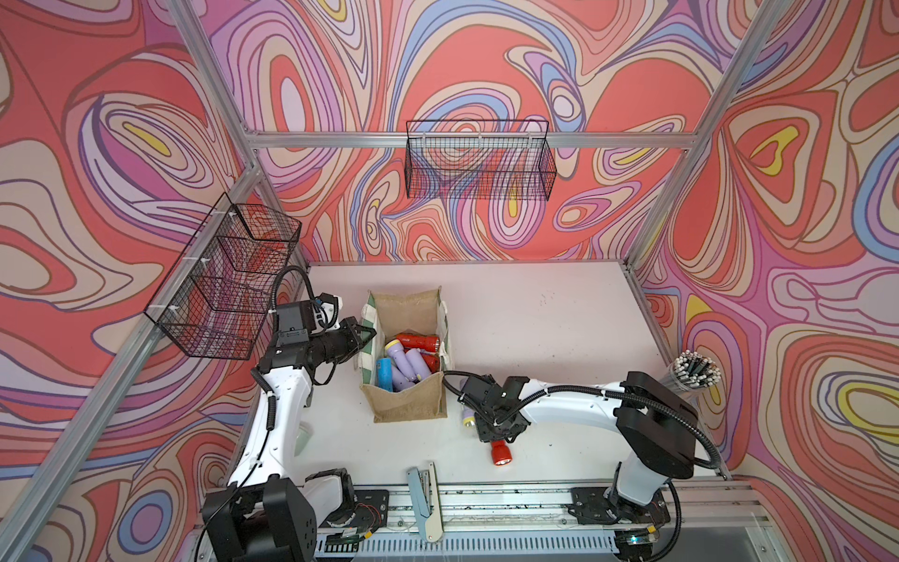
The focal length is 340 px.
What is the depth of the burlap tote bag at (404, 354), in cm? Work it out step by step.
True size ≈ 19.7 cm
Endpoints: (358, 357), (449, 352)
Apparent size = √((449 − 358)² + (357 − 352)²) = 91 px
Depth = focal length × true size ÷ apparent size = 340 × 19.7 ÷ 91 = 73.6 cm
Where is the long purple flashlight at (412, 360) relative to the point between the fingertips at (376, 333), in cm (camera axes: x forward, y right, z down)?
9.1, 7.3, 8.0
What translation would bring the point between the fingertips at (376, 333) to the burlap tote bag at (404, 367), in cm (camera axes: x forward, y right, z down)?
10.2, 5.1, 10.1
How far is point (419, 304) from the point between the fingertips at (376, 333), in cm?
13.2
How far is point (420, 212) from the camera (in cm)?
110.6
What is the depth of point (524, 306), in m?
1.10
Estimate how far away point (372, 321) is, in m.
0.82
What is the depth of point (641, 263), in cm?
121.3
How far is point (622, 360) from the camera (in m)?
0.98
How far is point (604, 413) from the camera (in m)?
0.48
